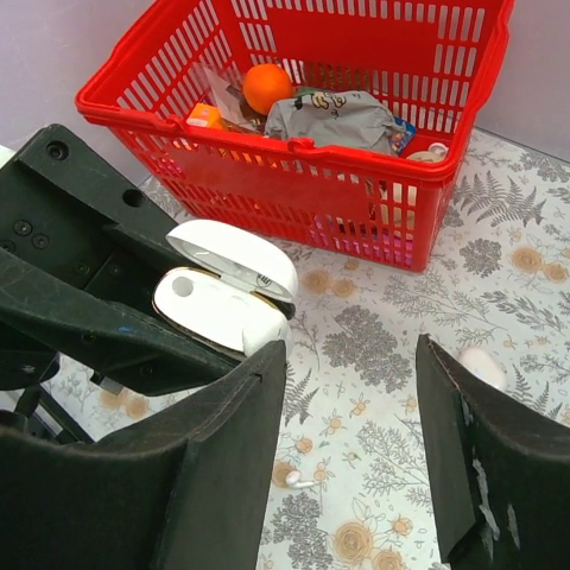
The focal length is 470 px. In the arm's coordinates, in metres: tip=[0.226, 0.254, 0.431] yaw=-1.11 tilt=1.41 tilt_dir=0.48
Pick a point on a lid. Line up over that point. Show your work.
Lid: pixel (247, 261)
Where the gripper would land: (406, 502)
Offset right in the picture ≈ -0.034 m
Offset up in the picture ≈ 0.030 m
Picture right, in the arm's axes = (cos(yaw), sin(yaw)) = (cos(-1.11), sin(-1.11)) = (0.445, -0.896)
Picture up, in the arm's axes = (-sin(yaw), cos(yaw)) = (0.896, 0.445)
Move = offset right × picture right + offset up × picture up = -0.034 × (0.445, -0.896) + 0.030 × (0.896, 0.445) = (0.012, 0.044) m
Target = tip + move = (0.226, 0.254) + (0.012, 0.044) = (0.238, 0.298) m
Distance to move = √(0.012² + 0.044²) = 0.046 m
Already lined up (within 0.02 m)? 0.046 ≥ 0.02, so no
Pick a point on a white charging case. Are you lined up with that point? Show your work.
White charging case: pixel (220, 303)
Where the gripper would land: (406, 502)
Offset right in the picture ≈ -0.048 m
Offset up in the picture ≈ 0.023 m
Picture right, in the arm's axes = (cos(yaw), sin(yaw)) = (cos(-1.11), sin(-1.11)) = (0.445, -0.896)
Picture up, in the arm's axes = (-sin(yaw), cos(yaw)) = (0.896, 0.445)
Move = offset right × picture right + offset up × picture up = -0.048 × (0.445, -0.896) + 0.023 × (0.896, 0.445) = (-0.001, 0.053) m
Target = tip + move = (0.226, 0.254) + (-0.001, 0.053) = (0.225, 0.307) m
Distance to move = √((-0.001)² + 0.053²) = 0.053 m
Lined up (within 0.02 m)? 0.053 ≥ 0.02, so no
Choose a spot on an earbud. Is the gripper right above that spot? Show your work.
Earbud: pixel (295, 481)
Where the gripper would land: (406, 502)
Offset right in the picture ≈ -0.125 m
Offset up in the picture ≈ 0.024 m
Picture right, in the arm's axes = (cos(yaw), sin(yaw)) = (cos(-1.11), sin(-1.11)) = (0.445, -0.896)
Picture up, in the arm's axes = (-sin(yaw), cos(yaw)) = (0.896, 0.445)
Move = offset right × picture right + offset up × picture up = -0.125 × (0.445, -0.896) + 0.024 × (0.896, 0.445) = (-0.034, 0.123) m
Target = tip + move = (0.226, 0.254) + (-0.034, 0.123) = (0.192, 0.377) m
Distance to move = √((-0.034)² + 0.123²) = 0.128 m
Lined up (within 0.02 m)? 0.128 ≥ 0.02, so no
